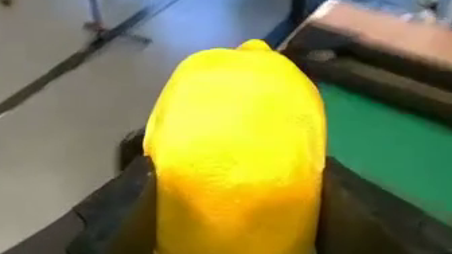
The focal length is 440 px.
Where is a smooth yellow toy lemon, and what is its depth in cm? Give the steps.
Position in the image: (234, 143)
Endpoints: (156, 172), (320, 172)
Span in pixels = 320 - 156 = 164 px
Real span ≈ 3.6 cm
Depth = focal length * real span / span in pixels = 440 * 3.6 / 164 = 9.7 cm
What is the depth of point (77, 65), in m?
1.965
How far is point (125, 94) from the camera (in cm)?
179.2
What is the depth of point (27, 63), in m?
1.989
